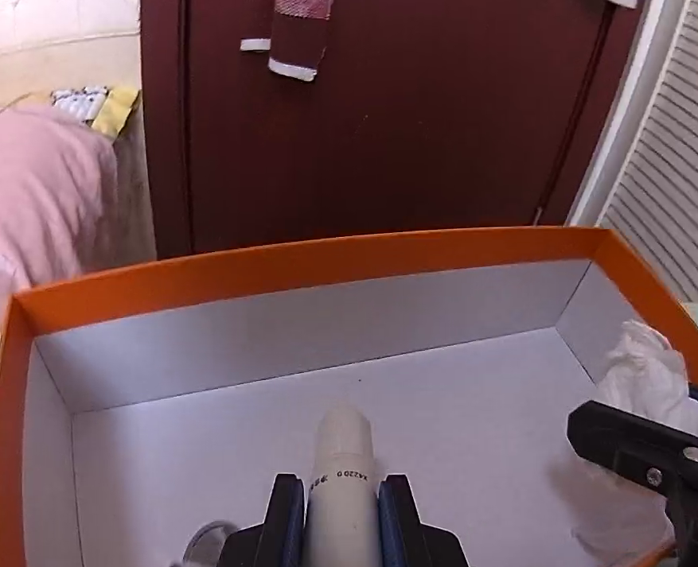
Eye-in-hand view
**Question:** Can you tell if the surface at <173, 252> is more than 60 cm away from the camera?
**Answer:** Yep

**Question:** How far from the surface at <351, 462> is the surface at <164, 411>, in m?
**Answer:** The Euclidean distance from the surface at <164, 411> to the surface at <351, 462> measures 0.091 m.

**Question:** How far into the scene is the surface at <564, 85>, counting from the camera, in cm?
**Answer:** In camera coordinates, the surface at <564, 85> has a depth of 76.4 cm.

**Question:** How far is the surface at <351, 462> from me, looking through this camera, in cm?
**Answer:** The depth of the surface at <351, 462> is 11.9 cm.

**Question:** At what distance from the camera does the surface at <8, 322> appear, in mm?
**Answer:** The depth of the surface at <8, 322> is 116 mm.

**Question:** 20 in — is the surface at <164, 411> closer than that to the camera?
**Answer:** Yep

